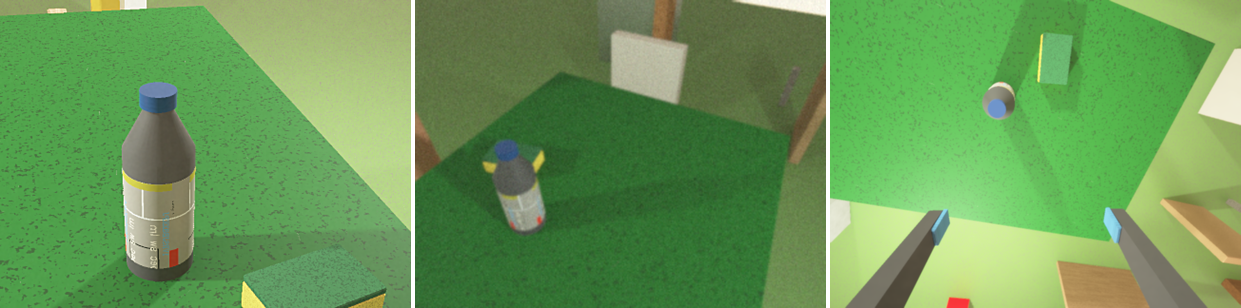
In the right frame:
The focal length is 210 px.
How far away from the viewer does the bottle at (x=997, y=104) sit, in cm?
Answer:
35 cm
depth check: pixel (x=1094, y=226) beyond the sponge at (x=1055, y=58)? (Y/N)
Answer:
Y
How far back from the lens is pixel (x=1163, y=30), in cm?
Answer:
49 cm
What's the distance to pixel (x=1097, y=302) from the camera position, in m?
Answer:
1.73 m
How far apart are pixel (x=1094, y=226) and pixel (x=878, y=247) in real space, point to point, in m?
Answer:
1.90 m
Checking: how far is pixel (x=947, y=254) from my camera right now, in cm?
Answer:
185 cm
